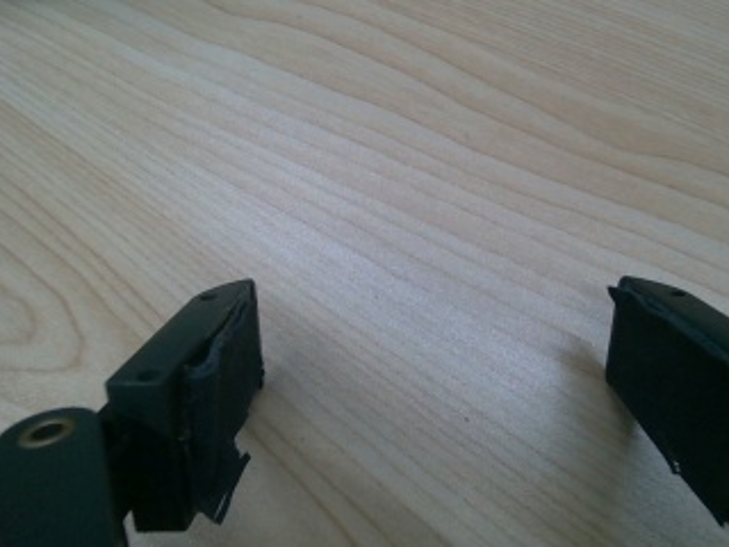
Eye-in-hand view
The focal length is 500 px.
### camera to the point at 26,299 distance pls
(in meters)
0.119

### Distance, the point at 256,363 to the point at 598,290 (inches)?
3.1

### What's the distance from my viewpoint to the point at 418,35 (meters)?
0.162

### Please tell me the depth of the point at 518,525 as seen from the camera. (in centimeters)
9.1

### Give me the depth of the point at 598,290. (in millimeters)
114

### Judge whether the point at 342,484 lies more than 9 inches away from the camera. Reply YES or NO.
NO

